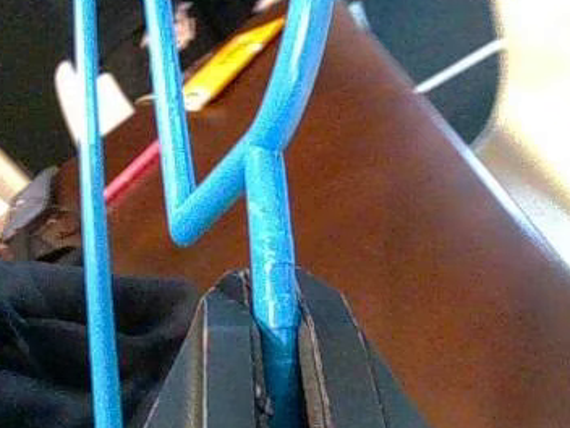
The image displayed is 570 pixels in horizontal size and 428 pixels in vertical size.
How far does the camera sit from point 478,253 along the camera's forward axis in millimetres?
299

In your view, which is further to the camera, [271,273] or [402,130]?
[402,130]

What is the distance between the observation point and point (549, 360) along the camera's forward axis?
24.2cm

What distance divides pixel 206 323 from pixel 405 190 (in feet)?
0.944

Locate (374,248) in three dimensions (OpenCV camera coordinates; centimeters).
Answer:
(4.4, 1.7, 33.9)

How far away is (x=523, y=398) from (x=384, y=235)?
123 millimetres

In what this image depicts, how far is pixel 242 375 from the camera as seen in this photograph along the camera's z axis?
77 millimetres

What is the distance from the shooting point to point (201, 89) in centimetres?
70.8

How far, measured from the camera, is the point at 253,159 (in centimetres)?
10.2

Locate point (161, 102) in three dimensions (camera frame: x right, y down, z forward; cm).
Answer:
(-3.0, -2.7, 15.7)

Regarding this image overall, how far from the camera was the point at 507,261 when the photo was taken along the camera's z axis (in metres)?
0.287

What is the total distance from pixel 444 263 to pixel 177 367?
9.41 inches

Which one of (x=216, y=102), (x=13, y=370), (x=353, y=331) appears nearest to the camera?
(x=353, y=331)

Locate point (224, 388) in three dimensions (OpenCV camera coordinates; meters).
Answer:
(-0.007, 0.020, 0.075)

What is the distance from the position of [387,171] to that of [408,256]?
7.8cm

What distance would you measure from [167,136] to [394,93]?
13.18 inches

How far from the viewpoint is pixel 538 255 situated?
11.08 inches

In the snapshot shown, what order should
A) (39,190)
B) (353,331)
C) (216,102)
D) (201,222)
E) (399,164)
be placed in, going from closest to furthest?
1. (353,331)
2. (201,222)
3. (399,164)
4. (216,102)
5. (39,190)

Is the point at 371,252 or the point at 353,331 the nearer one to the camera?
the point at 353,331

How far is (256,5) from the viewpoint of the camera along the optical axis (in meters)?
0.963

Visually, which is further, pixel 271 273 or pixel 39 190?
pixel 39 190

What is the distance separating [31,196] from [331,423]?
820 millimetres

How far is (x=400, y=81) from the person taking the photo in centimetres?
47.0
